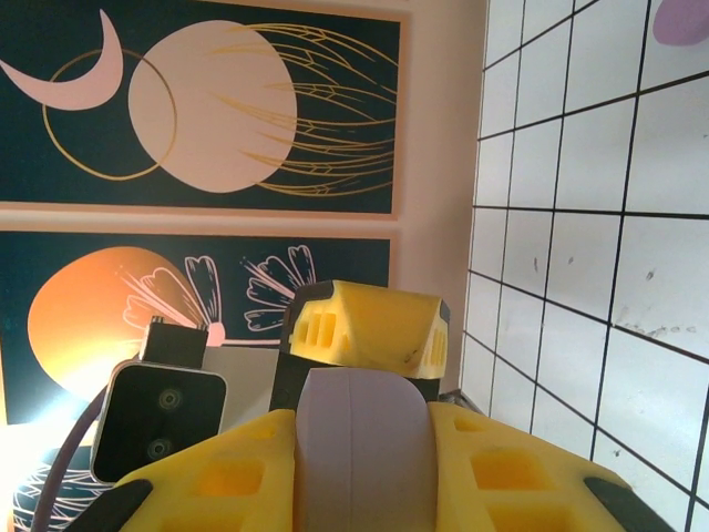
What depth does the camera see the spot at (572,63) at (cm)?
44.8 cm from the camera.

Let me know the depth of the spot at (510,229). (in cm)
That's 56.9 cm.

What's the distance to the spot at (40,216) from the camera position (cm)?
Roughly 65.3 cm from the viewpoint.

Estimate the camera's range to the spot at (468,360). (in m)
Close to 0.693 m.

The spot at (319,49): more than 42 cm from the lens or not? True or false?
true

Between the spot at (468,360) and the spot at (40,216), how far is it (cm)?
About 69.2 cm apart.

